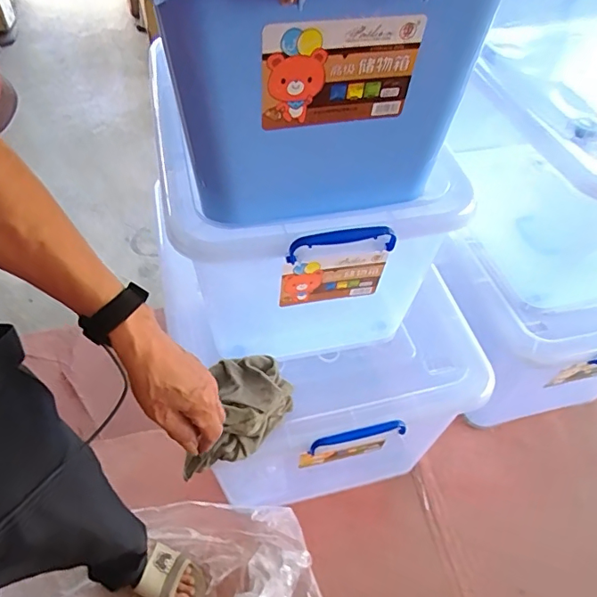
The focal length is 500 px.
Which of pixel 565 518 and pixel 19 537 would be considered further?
pixel 565 518

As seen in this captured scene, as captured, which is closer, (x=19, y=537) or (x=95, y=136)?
(x=19, y=537)

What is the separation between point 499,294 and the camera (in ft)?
3.729

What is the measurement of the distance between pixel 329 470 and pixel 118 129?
1789mm

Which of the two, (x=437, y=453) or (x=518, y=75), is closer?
(x=518, y=75)

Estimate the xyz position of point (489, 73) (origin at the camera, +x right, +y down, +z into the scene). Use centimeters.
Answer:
(39.4, -46.3, 102.5)

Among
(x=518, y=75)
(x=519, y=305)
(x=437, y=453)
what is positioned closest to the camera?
(x=518, y=75)

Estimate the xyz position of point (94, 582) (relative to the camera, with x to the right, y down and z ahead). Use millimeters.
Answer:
(-444, 619, 1086)

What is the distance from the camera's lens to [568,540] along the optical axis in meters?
1.185

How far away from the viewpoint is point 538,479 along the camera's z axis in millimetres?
1281

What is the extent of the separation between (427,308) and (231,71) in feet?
2.200

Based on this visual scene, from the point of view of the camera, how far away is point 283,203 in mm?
649

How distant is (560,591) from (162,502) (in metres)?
0.925

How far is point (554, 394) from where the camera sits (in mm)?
1302

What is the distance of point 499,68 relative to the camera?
1.051 m

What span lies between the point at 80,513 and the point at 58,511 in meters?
0.059

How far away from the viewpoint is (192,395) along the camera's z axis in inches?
19.01

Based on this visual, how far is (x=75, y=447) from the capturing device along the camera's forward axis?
2.117 ft

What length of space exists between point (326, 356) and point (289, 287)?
251 mm

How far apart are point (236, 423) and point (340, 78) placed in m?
0.542

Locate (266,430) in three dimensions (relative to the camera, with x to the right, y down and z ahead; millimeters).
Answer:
(-53, 223, 841)

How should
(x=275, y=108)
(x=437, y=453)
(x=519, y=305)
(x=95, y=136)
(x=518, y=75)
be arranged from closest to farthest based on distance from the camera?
(x=275, y=108)
(x=518, y=75)
(x=519, y=305)
(x=437, y=453)
(x=95, y=136)

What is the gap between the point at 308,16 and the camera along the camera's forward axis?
1.456ft
